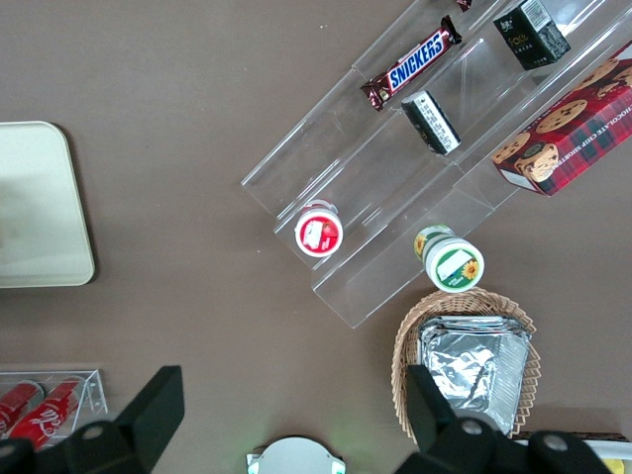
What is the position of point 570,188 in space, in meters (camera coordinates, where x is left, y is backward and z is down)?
(-0.367, -0.566, -0.070)

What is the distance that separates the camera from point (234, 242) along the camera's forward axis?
0.60m

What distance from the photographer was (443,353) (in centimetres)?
58.6

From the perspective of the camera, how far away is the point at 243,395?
26.88 inches

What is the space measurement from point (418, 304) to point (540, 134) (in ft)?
1.00

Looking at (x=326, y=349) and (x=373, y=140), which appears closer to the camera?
(x=373, y=140)

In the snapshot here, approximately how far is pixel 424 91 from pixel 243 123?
26.0 cm

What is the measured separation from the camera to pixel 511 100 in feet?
1.75

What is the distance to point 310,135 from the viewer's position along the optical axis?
0.56 metres

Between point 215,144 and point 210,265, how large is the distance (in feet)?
0.61

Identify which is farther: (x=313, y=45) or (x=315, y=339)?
(x=315, y=339)

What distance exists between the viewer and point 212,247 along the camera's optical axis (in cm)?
60.8

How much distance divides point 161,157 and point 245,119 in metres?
0.13

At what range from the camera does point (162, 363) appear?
696 mm

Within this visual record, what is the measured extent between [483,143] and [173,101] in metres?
0.42

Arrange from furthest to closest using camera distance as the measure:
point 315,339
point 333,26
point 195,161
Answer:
point 315,339
point 195,161
point 333,26

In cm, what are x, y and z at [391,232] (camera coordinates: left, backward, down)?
(-10.2, -52.6, -0.7)

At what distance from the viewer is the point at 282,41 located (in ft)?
1.72

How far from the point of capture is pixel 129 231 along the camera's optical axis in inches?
23.76

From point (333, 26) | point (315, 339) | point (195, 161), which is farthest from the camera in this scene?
point (315, 339)

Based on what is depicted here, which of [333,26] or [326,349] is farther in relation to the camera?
[326,349]

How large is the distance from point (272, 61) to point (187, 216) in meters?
0.25

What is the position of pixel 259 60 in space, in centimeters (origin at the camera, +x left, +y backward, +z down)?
(7.7, -53.2, -23.9)
